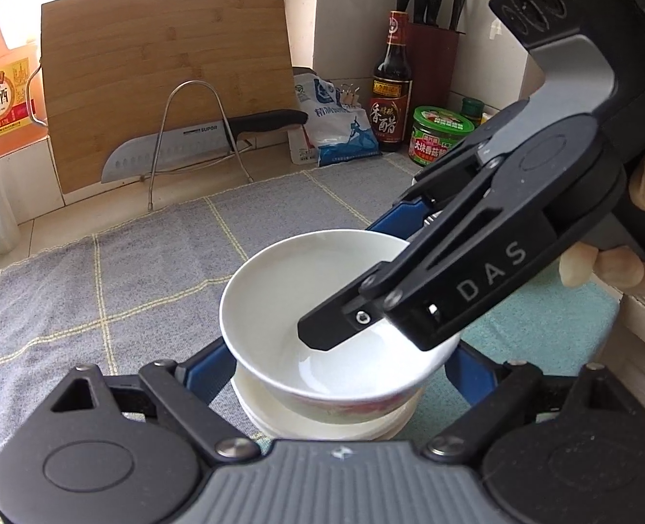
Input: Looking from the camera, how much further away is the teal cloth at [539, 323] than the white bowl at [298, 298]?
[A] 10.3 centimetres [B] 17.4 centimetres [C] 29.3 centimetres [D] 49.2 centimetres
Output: A
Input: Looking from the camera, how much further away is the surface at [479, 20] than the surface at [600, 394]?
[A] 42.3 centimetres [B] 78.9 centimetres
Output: A
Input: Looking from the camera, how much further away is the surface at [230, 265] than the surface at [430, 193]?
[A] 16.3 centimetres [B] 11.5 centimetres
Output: A
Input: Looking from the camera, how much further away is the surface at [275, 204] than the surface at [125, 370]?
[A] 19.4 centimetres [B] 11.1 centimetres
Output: A
